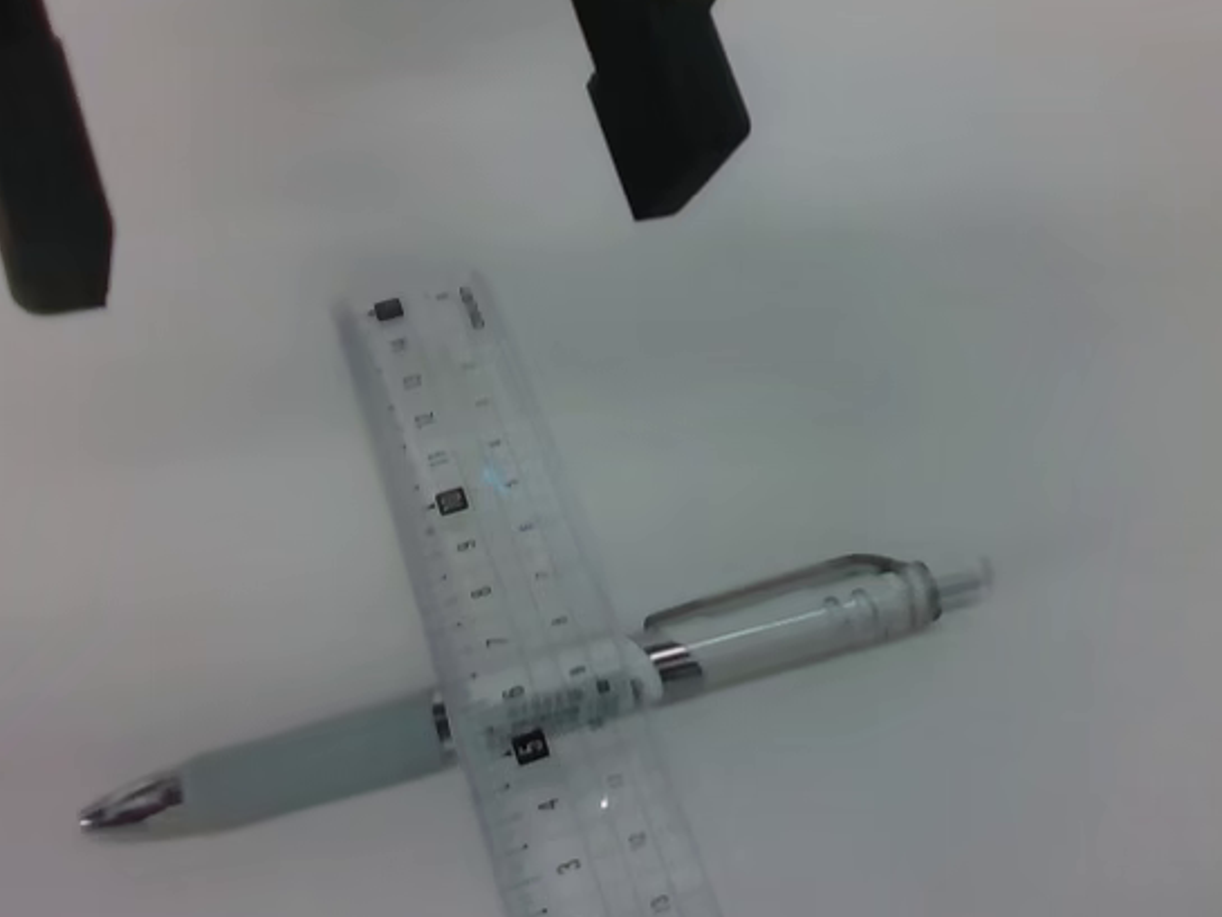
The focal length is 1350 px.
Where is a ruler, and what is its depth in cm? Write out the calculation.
Pixel: (611, 904)
Endpoints: (438, 679), (616, 616)
Apparent size = √((616 − 438)² + (679 − 616)²) = 189 px
Physical size ≈ 3.1 cm
Depth = focal length × physical size ÷ apparent size = 1350 × 3.1 ÷ 189 = 22.1 cm
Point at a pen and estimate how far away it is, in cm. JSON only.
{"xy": [806, 615], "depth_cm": 22.7}
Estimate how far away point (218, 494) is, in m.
0.24
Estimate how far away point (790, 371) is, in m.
0.26
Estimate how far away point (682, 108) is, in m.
0.17
